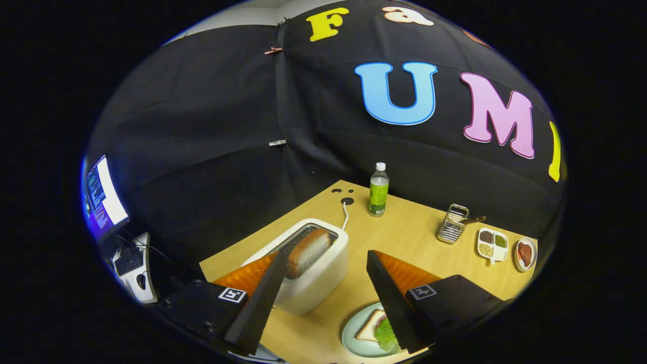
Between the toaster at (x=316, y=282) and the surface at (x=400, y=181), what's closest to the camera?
The toaster at (x=316, y=282).

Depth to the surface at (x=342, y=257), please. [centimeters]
27.6 cm.

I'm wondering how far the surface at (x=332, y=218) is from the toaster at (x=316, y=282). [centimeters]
37.7 cm.

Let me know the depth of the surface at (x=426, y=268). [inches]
13.5 in.

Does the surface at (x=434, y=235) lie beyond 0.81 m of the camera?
No.

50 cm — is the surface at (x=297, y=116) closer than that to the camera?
No.

